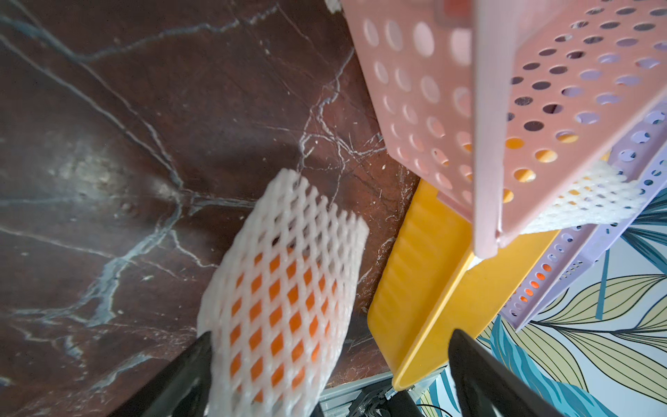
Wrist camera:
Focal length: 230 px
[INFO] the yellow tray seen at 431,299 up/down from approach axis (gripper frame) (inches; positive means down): +1.5
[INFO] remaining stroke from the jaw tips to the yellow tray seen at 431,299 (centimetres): 5.6
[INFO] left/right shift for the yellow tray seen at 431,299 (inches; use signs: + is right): +2.7
